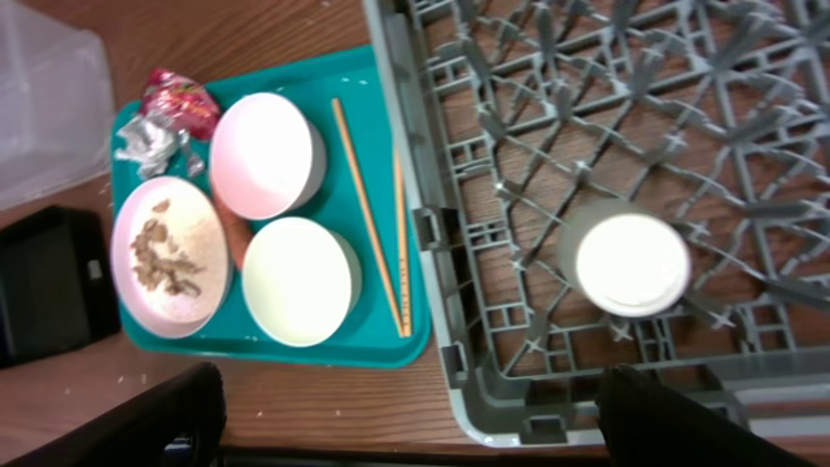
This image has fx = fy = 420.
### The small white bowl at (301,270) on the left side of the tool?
yep

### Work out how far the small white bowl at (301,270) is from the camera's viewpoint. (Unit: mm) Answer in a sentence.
I'd estimate 405 mm.

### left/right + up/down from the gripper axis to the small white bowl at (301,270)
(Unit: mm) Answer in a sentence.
It's 108 mm left and 131 mm down.

